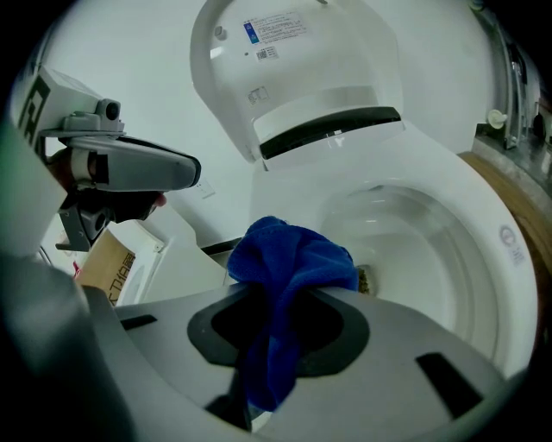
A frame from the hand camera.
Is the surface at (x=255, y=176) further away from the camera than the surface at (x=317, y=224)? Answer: yep
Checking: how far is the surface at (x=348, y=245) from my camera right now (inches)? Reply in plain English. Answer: Approximately 12.6 in.
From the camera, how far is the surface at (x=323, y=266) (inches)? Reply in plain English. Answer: 3.8 in or so.
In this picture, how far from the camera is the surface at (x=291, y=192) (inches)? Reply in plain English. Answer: Estimated at 8.0 in.
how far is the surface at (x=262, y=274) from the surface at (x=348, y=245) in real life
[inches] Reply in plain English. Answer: 11.9 in
